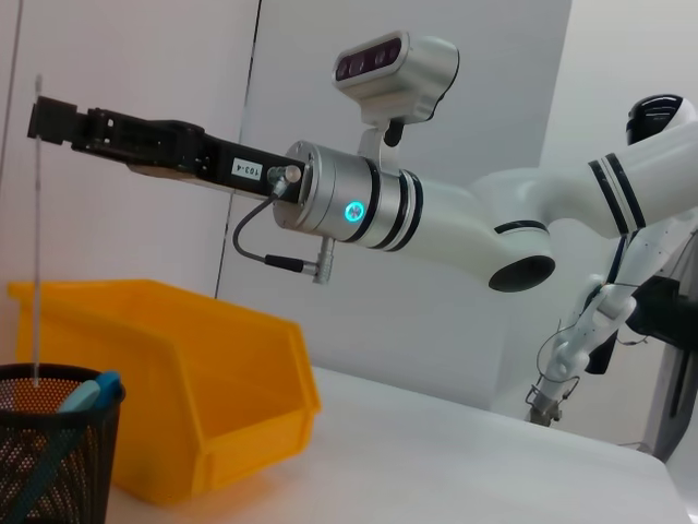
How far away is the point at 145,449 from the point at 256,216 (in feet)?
1.631

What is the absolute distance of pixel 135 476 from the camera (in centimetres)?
45.4

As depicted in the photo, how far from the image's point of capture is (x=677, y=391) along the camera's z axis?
1900 mm

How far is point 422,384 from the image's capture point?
2.789 feet

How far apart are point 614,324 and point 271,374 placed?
1542 mm

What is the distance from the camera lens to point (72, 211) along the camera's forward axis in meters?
0.624

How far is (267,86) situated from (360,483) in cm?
55.2

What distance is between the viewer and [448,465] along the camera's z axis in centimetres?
62.1

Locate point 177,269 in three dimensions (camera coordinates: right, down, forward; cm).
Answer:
(-20.4, 0.5, 82.2)

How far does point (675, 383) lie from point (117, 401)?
1.906 meters

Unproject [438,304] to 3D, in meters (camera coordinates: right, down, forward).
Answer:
(0.122, 0.049, 0.841)

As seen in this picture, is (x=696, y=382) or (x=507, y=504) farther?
(x=696, y=382)

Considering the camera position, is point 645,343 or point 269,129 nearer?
point 269,129

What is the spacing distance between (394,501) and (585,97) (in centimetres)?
228.3

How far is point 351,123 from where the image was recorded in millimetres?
862

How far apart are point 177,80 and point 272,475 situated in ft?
1.453

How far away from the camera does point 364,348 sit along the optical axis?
0.871m

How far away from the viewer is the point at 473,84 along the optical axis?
0.819m

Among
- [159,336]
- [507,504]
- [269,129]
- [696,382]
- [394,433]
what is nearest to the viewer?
[159,336]

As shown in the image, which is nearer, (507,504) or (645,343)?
(507,504)

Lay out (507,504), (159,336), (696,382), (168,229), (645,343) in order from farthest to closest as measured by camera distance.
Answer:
(645,343) → (696,382) → (168,229) → (507,504) → (159,336)

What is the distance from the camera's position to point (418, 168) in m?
0.843

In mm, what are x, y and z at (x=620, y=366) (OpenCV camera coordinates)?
(1040, 379, 2510)
